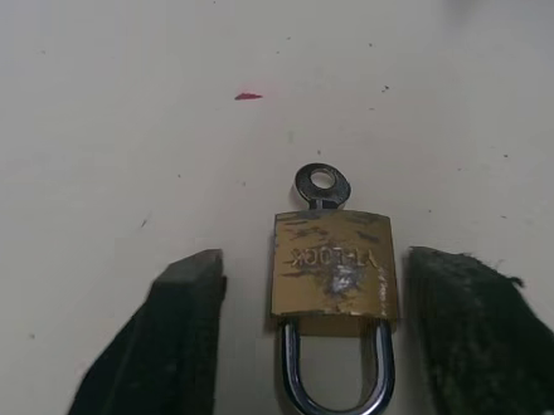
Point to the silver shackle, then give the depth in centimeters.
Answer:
(336, 375), 9.1 centimeters

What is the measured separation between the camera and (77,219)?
11.2 centimetres

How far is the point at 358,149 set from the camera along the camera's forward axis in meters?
0.125

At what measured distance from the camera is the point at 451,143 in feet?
0.412

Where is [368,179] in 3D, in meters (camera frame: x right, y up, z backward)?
(0.022, 0.007, -0.119)

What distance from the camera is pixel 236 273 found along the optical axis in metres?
0.105

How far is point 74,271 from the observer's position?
10.4 centimetres

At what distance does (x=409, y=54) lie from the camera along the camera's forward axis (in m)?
0.145

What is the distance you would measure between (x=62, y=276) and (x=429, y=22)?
12.7 cm

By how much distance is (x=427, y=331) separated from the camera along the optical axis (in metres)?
0.093

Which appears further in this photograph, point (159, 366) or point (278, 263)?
point (278, 263)

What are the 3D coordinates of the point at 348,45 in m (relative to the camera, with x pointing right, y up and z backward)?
(0.021, 0.048, -0.147)

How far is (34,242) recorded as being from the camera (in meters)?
0.108

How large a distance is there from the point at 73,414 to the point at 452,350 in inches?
2.30

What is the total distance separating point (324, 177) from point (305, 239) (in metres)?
0.025

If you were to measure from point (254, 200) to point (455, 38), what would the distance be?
84 mm

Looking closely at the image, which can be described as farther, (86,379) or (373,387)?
(373,387)
